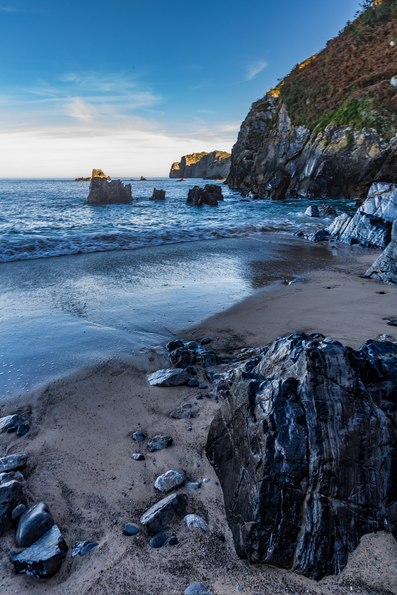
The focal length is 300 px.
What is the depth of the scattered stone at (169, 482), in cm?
222.3
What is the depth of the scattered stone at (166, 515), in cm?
197.0
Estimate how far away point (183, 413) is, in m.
2.932
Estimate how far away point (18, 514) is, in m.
1.996
